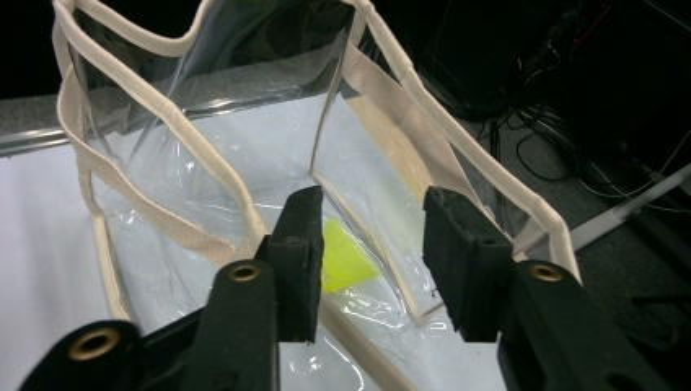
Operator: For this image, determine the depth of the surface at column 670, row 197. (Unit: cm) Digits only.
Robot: 131.3
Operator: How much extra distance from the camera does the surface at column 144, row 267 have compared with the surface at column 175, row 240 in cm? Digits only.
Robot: 13.0
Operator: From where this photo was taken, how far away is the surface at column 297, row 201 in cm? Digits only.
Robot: 9.5
